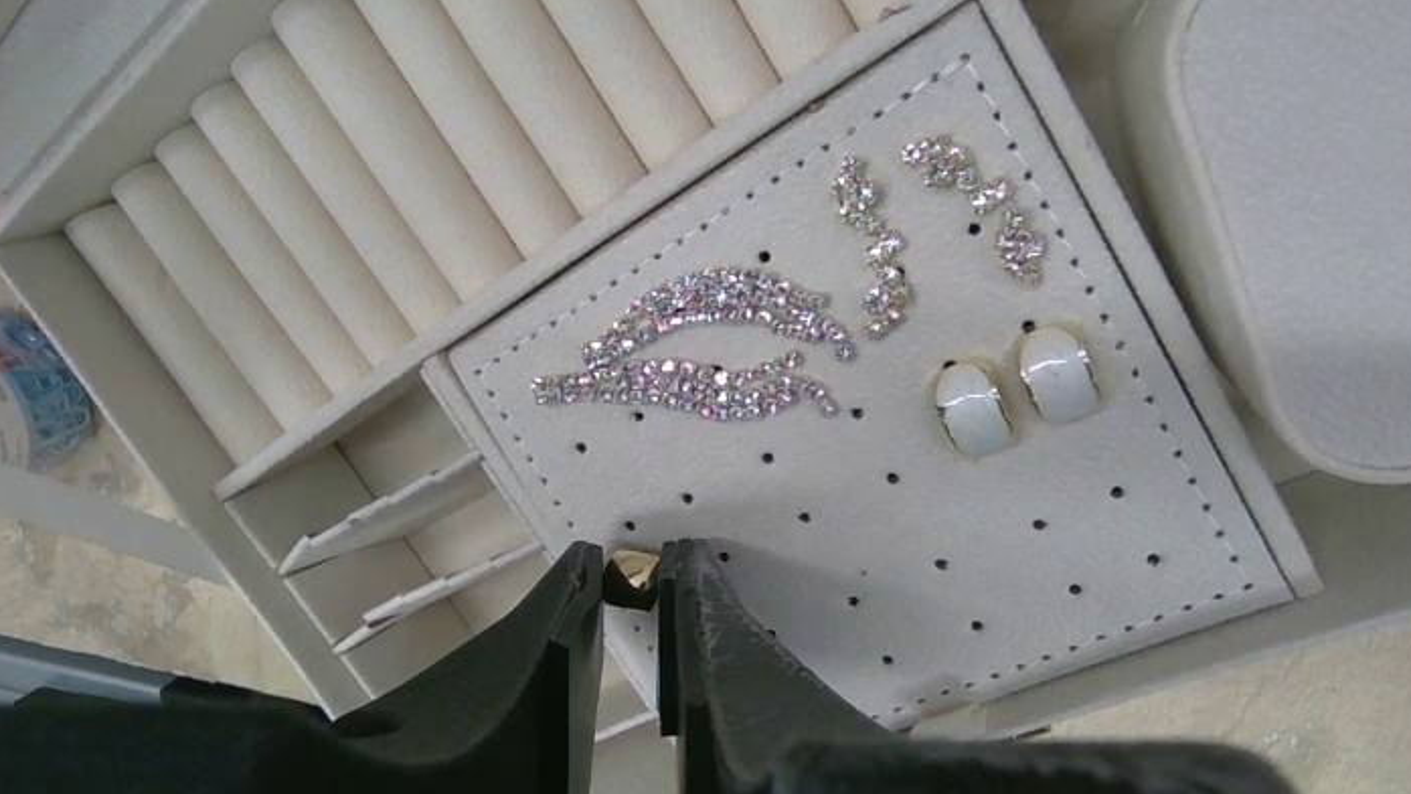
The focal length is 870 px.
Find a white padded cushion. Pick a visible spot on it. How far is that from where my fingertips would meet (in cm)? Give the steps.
Where the fingertips would meet: at (645, 561), depth ≈ 14.8 cm
White padded cushion: at (764, 470), depth ≈ 14.3 cm
Forward = object depth - fingertip depth = 14.3 - 14.8 = -0.5 cm
Right of the fingertips ≈ 2.0 cm
Down from the fingertips ≈ -1.6 cm
Distance = sqrt(forward^2 + right^2 + down^2) = sqrt((-0.5)^2 + 2.0^2 + (-1.6)^2) = 2.6 cm
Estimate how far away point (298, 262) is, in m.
0.165
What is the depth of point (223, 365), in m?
0.177
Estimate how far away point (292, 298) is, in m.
0.169
